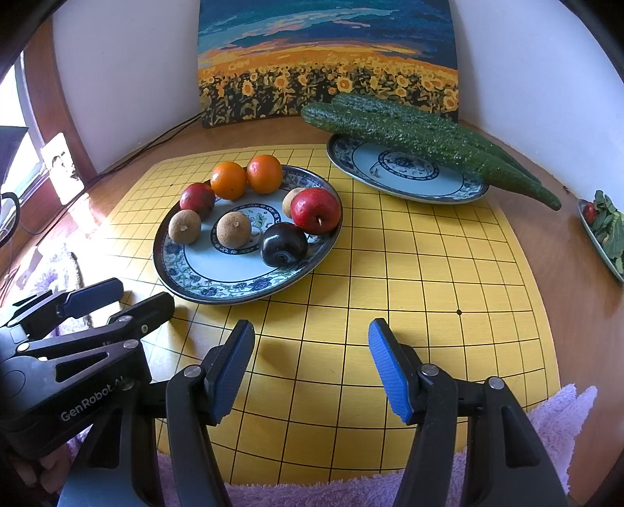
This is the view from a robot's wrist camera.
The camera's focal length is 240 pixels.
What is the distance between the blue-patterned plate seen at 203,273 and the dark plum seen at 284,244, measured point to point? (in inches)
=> Roughly 2.5 inches in a straight line.
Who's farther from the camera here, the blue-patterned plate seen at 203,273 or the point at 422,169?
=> Farther: the point at 422,169
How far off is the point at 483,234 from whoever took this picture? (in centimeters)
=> 16.6 centimeters or so.
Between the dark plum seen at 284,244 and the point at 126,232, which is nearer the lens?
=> The dark plum seen at 284,244 sits closer.
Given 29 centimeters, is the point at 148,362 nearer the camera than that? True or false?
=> True.
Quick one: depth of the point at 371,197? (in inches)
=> It's 7.8 inches away.
